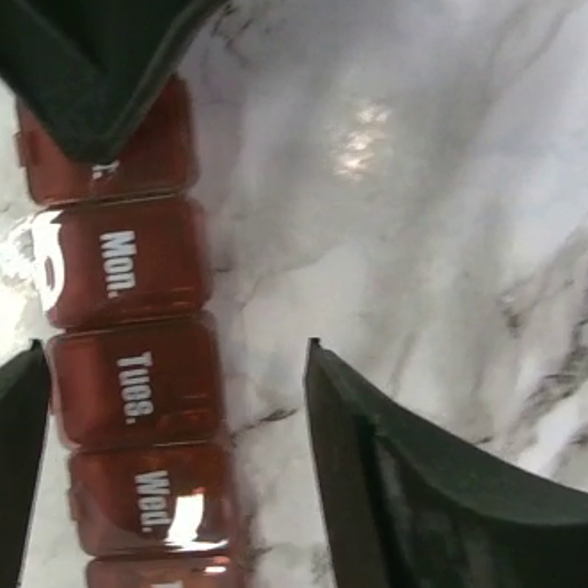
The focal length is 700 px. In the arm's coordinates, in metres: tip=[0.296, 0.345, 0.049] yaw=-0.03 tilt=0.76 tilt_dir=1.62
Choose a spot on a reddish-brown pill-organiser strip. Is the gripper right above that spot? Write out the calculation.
Reddish-brown pill-organiser strip: at (121, 254)
Going straight down, the gripper lands at: (180, 357)
Error right in the picture ≈ -0.013 m
Error up in the picture ≈ 0.024 m
Picture right, in the arm's axes = (cos(yaw), sin(yaw)) = (cos(-0.03), sin(-0.03)) = (1.000, -0.030)
Picture up, in the arm's axes = (-sin(yaw), cos(yaw)) = (0.030, 1.000)
Move = error right × picture right + error up × picture up = -0.013 × (1.000, -0.030) + 0.024 × (0.030, 1.000) = (-0.012, 0.024) m
Target = tip + move = (0.296, 0.345) + (-0.012, 0.024) = (0.284, 0.369) m
Distance to move = √((-0.012)² + 0.024²) = 0.027 m
Lined up (within 0.02 m)? 0.027 ≥ 0.02, so no
